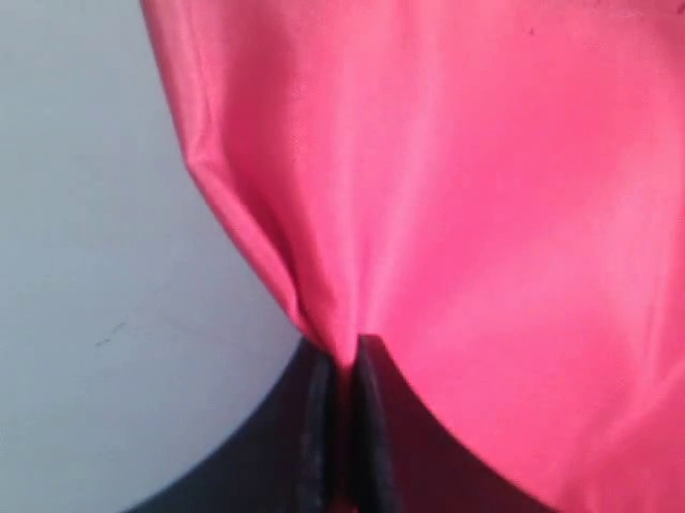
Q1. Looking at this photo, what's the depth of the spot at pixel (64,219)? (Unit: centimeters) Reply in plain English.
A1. The spot at pixel (64,219) sits about 25.8 centimeters away.

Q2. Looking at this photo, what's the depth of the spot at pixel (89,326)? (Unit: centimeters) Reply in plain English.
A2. The spot at pixel (89,326) sits about 26.2 centimeters away.

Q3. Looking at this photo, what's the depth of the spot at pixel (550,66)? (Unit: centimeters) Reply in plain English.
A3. The spot at pixel (550,66) sits about 24.1 centimeters away.

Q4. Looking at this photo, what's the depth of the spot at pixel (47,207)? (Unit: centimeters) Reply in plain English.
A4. The spot at pixel (47,207) sits about 25.8 centimeters away.

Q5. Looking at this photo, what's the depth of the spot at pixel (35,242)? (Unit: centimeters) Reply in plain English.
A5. The spot at pixel (35,242) sits about 26.0 centimeters away.

